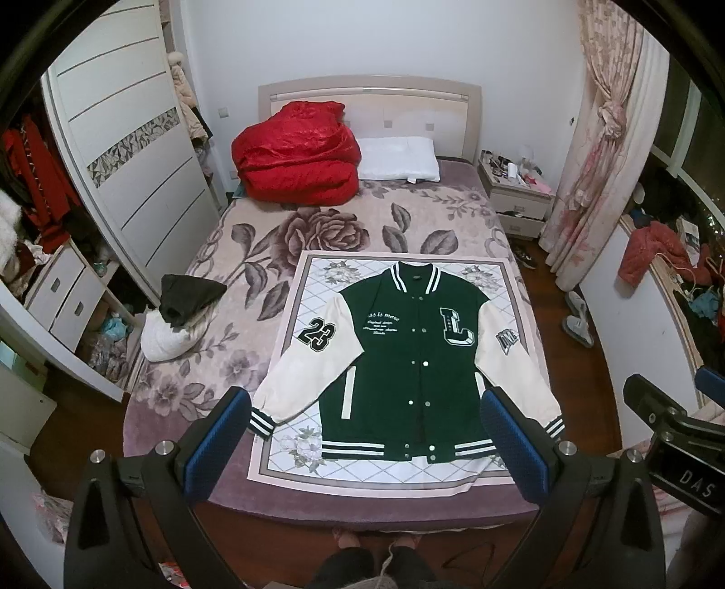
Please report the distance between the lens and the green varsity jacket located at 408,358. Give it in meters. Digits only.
0.851
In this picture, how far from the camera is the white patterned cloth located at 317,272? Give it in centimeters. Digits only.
109.5
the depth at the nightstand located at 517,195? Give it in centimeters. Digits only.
161.2
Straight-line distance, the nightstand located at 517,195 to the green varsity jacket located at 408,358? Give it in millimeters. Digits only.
1496
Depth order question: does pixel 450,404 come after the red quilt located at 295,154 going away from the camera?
no
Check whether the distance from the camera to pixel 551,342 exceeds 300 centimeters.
no
